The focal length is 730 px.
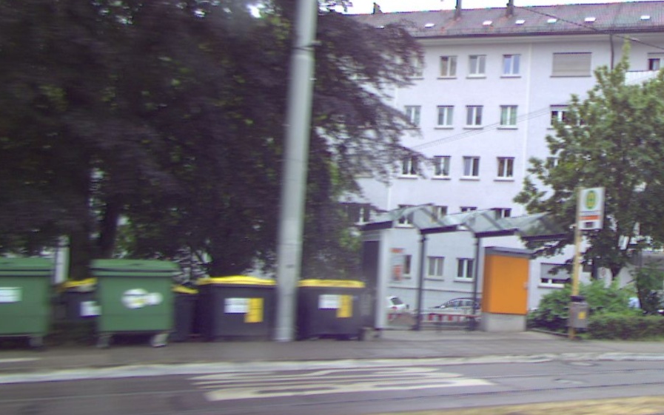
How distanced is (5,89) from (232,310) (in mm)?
5077

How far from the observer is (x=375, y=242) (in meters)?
15.6

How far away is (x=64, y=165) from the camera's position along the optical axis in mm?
15645

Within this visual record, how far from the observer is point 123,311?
12.6 meters

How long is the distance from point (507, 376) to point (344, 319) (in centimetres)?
454

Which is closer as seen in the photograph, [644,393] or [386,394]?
[644,393]

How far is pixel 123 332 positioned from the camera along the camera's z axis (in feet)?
41.8

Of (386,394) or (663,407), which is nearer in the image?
(663,407)

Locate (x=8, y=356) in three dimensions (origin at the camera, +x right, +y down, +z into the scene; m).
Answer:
(-4.69, 2.15, 11.71)

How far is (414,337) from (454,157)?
27.7 metres

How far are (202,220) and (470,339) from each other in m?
6.61

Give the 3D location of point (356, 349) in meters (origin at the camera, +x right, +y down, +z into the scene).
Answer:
(0.45, 2.40, 12.83)

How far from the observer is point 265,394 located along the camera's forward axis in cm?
928

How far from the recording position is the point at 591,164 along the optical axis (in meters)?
24.1

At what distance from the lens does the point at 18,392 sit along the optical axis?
393 inches

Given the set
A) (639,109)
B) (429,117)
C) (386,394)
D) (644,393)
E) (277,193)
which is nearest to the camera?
(644,393)

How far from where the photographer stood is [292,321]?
14548 mm

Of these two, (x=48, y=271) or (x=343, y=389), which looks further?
(x=48, y=271)

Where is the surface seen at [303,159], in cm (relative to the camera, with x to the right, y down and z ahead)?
(-58, -108, 1771)

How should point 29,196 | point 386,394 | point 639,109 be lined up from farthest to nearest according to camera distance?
point 639,109 > point 29,196 > point 386,394

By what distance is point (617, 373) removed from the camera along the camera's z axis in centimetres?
1122

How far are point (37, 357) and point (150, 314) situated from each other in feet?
6.02

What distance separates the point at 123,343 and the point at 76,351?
35.1 inches
